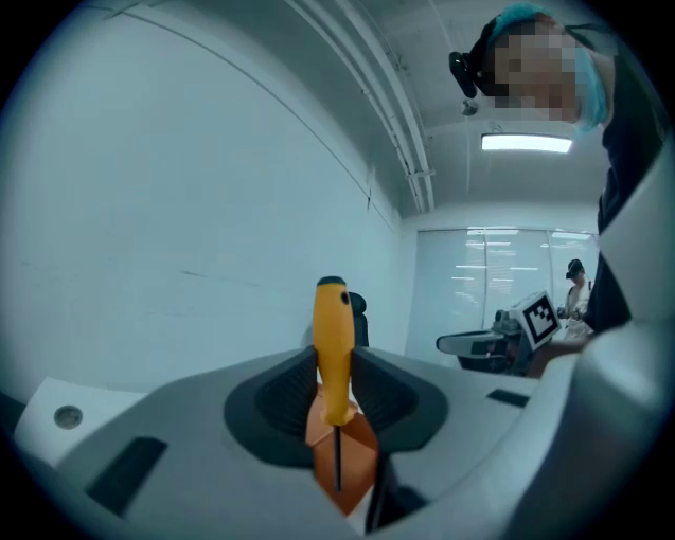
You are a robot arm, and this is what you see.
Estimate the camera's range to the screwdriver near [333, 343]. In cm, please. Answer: 9.8 cm
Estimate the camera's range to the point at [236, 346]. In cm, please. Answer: 59.5 cm
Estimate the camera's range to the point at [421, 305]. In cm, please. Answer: 227.9 cm
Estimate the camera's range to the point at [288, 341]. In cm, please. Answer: 83.3 cm
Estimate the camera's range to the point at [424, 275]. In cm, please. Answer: 236.2 cm
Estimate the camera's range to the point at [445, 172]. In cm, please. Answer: 244.6 cm
